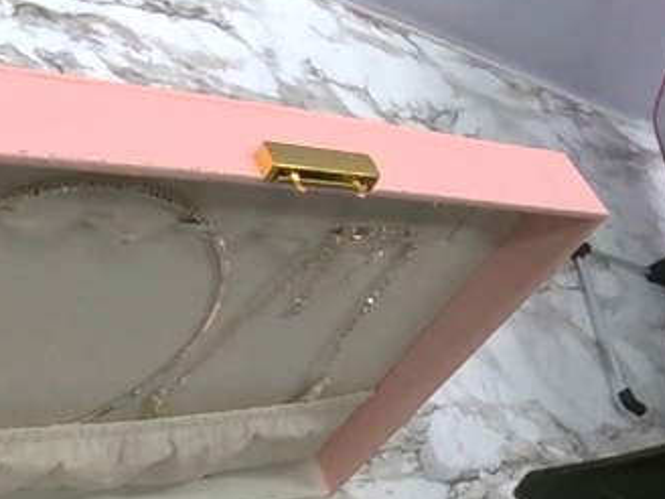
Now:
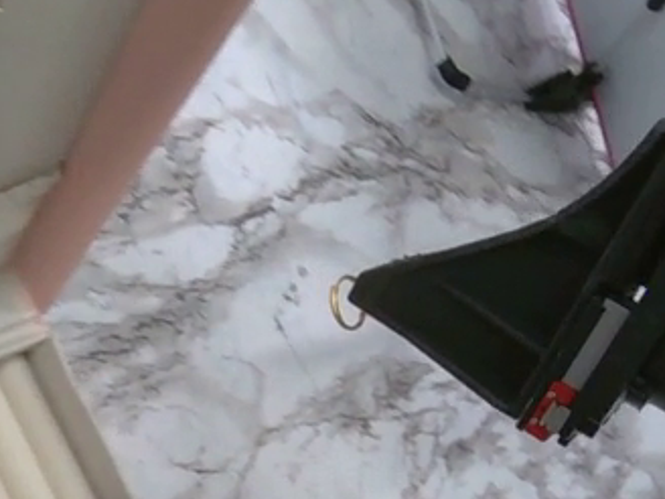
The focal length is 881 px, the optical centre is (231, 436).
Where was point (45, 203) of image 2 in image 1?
[358, 412]
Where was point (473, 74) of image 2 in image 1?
[648, 404]
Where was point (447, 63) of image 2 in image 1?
[626, 393]
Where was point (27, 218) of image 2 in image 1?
[346, 418]
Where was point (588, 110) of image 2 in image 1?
out of view
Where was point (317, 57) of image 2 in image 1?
[521, 374]
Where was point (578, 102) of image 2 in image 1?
out of view
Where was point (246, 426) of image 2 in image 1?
out of view
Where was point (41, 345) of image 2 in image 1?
out of view
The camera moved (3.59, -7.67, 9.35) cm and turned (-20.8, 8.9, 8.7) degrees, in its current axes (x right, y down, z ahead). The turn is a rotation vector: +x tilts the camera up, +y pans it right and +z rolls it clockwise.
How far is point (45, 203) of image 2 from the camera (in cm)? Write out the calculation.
Same point in image 1: (358, 412)
Lens distortion: small
With the camera's turn undone = (358, 412) rotated by (20.8, -8.9, -8.7) degrees = (193, 66)
Shift in x = 193 - 45 = 148 px
Pixels from centre = 193 - 231 = -38 px
Depth = (focal length · move right - pixels from centre · move ahead) / shift = (881 · 3.59 - (-38) · 9.35) / 148 = (3162.79 - (-355.3)) / 148 = 3518.09 / 148 = 23.8 cm
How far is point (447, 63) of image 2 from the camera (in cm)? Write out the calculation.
Same point in image 1: (626, 393)
Lens distortion: small
With the camera's turn undone = (626, 393) rotated by (20.8, -8.9, -8.7) degrees = (464, 10)
Shift in y = 10 - 63 = -53 px
Pixels from centre = 10 - 436 = -426 px
Depth = (focal length · move down - pixels from centre · move ahead) / shift = (881 · (-7.67) - (-426) · 9.35) / (-53) = (-6757.27 - (-3983.1)) / (-53) = -2774.17 / (-53) = 52.3 cm
